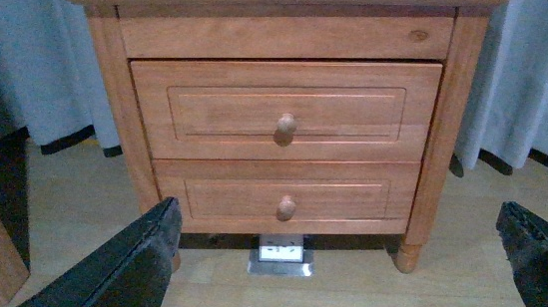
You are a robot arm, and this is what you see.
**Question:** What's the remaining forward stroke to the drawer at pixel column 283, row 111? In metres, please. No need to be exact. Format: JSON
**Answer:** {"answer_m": 0.36}

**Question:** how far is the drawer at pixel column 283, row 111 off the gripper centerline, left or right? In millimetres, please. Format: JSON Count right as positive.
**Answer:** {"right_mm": -30}

